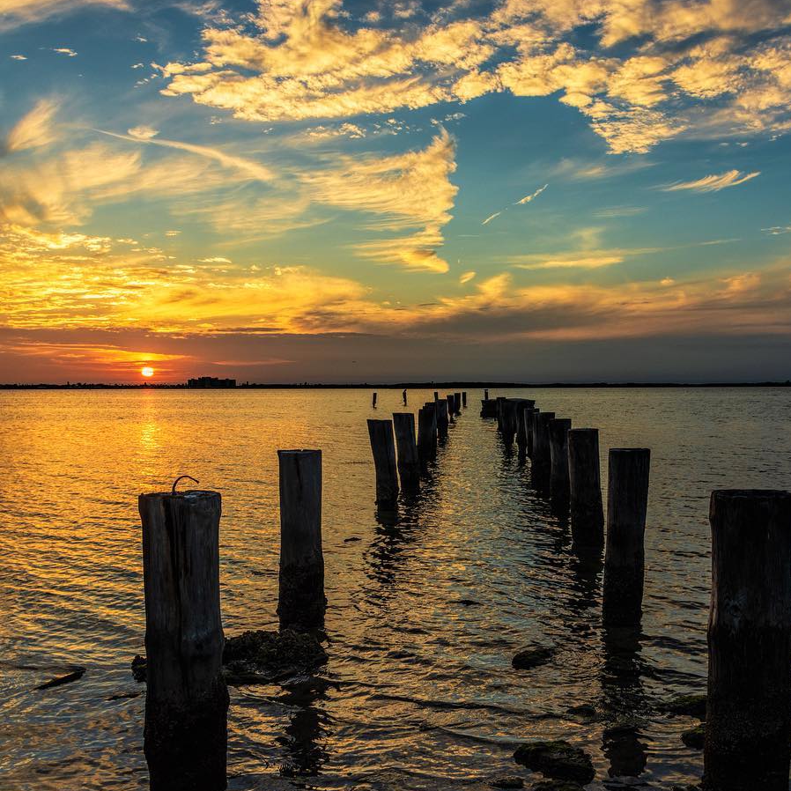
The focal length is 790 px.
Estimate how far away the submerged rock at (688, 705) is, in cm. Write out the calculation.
Edge pixels: (664, 705), (706, 710)
Actual size ≈ 34.5 cm
Apparent size = √((706 - 664)² + (710 - 705)²) = 42 px
Depth = focal length × actual size / apparent size = 790 × 34.5 / 42 = 648.9 cm
